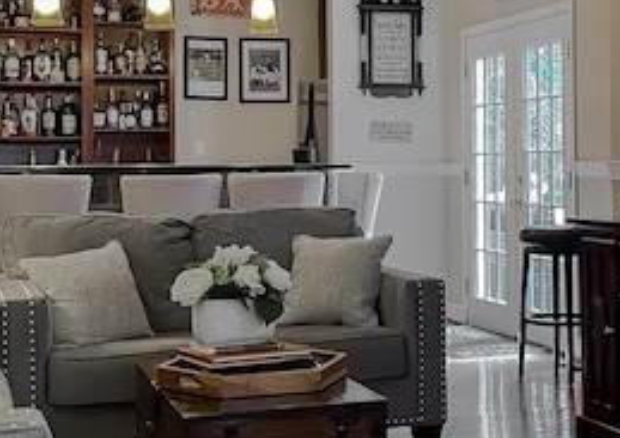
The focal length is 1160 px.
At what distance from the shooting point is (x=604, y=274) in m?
4.50

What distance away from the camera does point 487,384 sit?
5.88 metres

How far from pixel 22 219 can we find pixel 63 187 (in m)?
0.87

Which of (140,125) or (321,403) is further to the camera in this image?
(140,125)

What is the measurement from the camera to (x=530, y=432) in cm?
486

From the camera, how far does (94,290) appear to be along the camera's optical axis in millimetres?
4412

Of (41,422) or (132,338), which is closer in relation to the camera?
(41,422)

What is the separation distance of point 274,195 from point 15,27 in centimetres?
346

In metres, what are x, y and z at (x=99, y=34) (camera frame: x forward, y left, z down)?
(9.00, 1.62, -1.42)

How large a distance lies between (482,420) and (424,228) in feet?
10.9

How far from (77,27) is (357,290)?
487 cm

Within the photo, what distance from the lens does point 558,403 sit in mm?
5413

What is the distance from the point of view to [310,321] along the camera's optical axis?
4.63 m

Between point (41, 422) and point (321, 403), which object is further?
point (321, 403)

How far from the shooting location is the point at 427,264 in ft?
27.3

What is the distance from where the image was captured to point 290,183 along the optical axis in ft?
20.1

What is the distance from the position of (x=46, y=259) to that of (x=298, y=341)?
1.01 m

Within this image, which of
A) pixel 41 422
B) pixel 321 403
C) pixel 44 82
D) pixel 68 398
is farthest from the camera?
pixel 44 82

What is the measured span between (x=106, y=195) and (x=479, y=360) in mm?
2261

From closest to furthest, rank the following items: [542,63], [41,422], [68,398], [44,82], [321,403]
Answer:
1. [41,422]
2. [321,403]
3. [68,398]
4. [542,63]
5. [44,82]

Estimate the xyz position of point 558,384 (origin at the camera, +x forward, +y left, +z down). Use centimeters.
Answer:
(582, -125, 83)

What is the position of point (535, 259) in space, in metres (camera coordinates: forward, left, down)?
(7.18, -1.40, 0.25)

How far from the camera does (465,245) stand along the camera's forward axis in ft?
26.4
